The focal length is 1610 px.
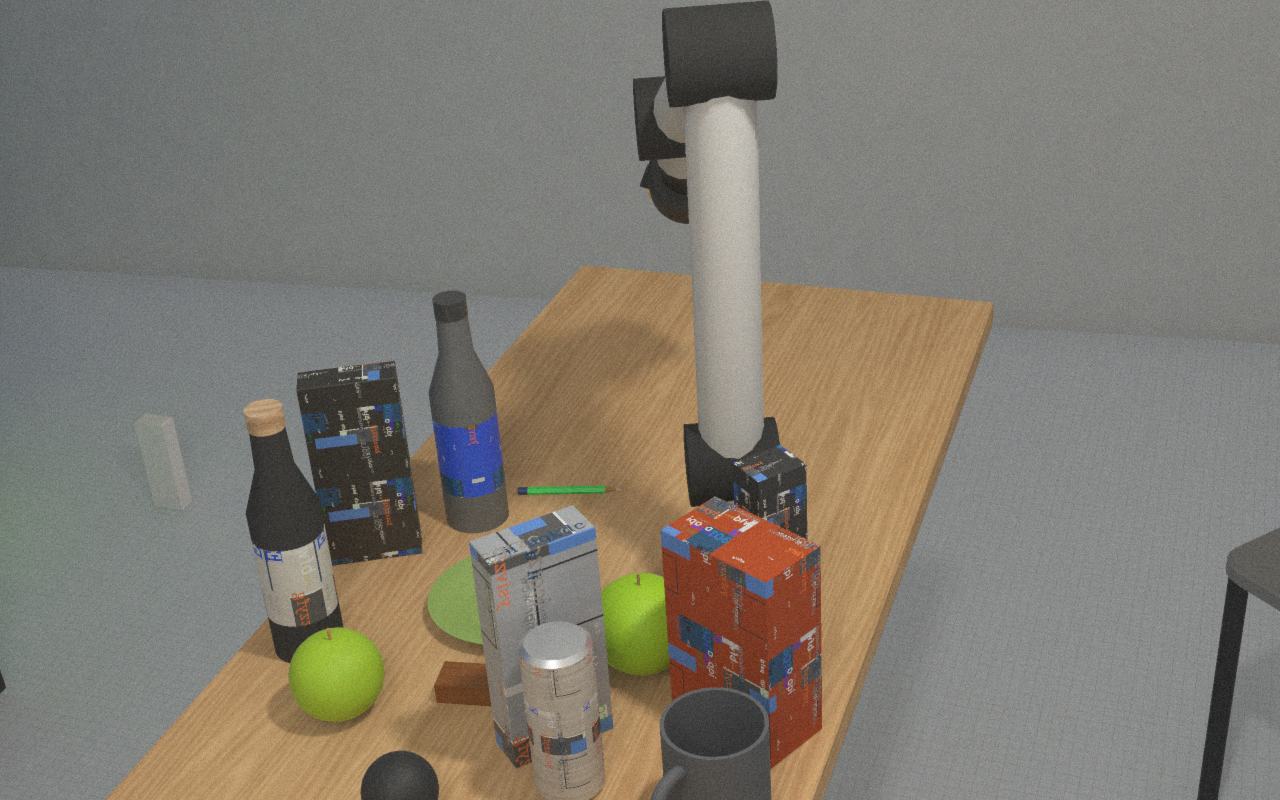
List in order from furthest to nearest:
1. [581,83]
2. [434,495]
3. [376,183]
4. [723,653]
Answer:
[376,183], [581,83], [434,495], [723,653]

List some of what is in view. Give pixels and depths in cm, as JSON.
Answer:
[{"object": "block", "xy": [463, 684], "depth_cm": 128.9}]

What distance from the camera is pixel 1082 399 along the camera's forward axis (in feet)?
11.315

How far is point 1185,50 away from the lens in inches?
132.08

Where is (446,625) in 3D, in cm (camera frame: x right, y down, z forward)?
(-16.4, 19.2, 136.6)

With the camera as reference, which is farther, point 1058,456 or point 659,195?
point 1058,456

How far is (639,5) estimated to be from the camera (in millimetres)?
3617

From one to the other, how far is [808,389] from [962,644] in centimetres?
117.5

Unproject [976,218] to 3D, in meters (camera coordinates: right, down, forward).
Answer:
(0.765, -0.412, 3.654)

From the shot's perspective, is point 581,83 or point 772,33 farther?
point 581,83

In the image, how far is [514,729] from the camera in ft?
3.958

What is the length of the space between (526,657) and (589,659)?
4.5cm

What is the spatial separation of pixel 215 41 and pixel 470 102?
26.21 inches

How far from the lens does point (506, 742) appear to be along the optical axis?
4.020 feet

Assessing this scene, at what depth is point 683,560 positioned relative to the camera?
3.883 feet

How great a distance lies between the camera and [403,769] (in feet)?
3.774

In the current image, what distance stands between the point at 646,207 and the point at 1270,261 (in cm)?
141.5

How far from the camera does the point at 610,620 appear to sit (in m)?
1.276
